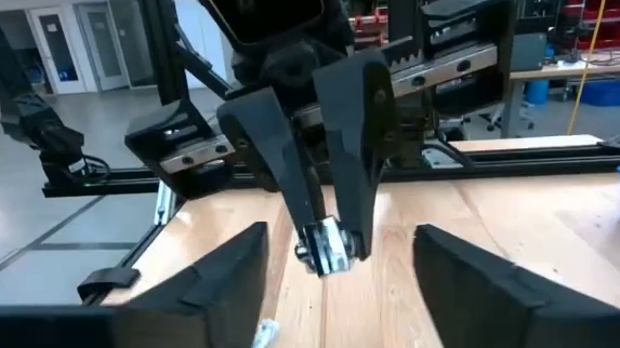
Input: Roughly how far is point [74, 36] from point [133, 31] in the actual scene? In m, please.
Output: 0.75m
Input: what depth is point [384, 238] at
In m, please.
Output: 0.41m
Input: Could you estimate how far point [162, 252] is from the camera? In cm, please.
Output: 42cm
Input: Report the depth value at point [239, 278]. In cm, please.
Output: 7cm
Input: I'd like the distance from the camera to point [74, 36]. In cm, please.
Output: 456cm
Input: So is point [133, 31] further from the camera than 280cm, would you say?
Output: yes
